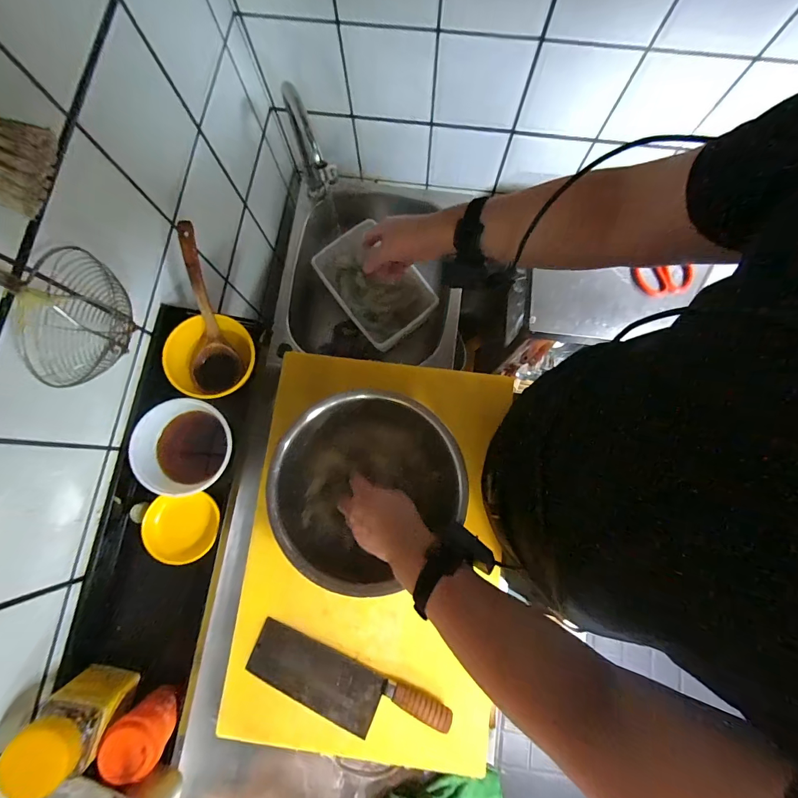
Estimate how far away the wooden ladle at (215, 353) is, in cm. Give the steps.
Endpoints: (177, 223), (235, 384)
Physical size ≈ 21.2 cm
Apparent size = √((235 − 177)² + (384 − 223)²) = 171 px
Focal length ≈ 370 px
Depth = focal length × physical size / apparent size = 370 × 21.2 / 171 = 45.9 cm
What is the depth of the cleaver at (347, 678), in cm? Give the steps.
Endpoints: (255, 643), (445, 733)
Physical size ≈ 30.1 cm
Apparent size = √((445 − 255)² + (733 − 643)²) = 210 px
Depth = focal length × physical size / apparent size = 370 × 30.1 / 210 = 53.0 cm
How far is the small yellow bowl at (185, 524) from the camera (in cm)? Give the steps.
Endpoints: (140, 529), (219, 529)
Physical size ≈ 10.0 cm
Apparent size = 219 − 140 = 79 px
Depth = focal length × physical size / apparent size = 370 × 10.0 / 79 = 46.8 cm
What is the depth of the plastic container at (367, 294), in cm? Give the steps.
Endpoints: (337, 237), (415, 329)
Physical size ≈ 25.9 cm
Apparent size = √((415 − 337)² + (329 − 237)²) = 121 px
Depth = focal length × physical size / apparent size = 370 × 25.9 / 121 = 79.2 cm
